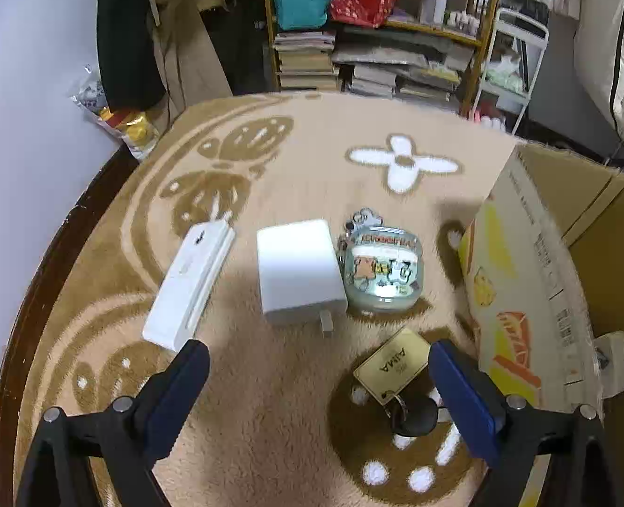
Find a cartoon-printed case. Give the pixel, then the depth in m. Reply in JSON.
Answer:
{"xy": [383, 271], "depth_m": 0.181}

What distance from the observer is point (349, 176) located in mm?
263

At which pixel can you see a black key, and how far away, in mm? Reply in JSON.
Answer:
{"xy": [413, 418], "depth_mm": 142}

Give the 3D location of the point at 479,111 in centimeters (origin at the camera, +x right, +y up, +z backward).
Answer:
(65.1, 56.3, -89.3)

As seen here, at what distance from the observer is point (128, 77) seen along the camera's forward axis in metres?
0.616

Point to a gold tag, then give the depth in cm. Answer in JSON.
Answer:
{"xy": [392, 365], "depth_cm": 16.9}

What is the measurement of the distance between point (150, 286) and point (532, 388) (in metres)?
0.284

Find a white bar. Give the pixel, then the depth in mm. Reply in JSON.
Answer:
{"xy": [189, 291], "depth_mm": 195}

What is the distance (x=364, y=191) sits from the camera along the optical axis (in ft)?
0.822

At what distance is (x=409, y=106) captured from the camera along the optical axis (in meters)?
0.351

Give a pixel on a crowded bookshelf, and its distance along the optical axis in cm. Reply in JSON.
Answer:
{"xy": [371, 50], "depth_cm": 78.8}

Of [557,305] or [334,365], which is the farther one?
[334,365]

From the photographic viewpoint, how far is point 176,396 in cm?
7.7

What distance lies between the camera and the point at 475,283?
0.595 feet

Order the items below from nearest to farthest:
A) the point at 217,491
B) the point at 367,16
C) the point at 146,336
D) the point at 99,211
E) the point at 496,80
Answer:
the point at 217,491 < the point at 146,336 < the point at 367,16 < the point at 496,80 < the point at 99,211

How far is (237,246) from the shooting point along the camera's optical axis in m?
0.229

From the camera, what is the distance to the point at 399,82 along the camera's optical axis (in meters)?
0.868

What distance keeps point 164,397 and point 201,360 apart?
31 mm

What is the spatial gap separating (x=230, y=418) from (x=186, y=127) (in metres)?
0.381

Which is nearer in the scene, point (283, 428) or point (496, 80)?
point (283, 428)

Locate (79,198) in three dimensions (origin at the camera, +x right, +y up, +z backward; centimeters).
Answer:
(-87.1, 21.1, -80.5)

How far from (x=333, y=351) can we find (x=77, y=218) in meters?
1.097

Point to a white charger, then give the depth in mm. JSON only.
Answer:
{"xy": [298, 277], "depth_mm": 181}
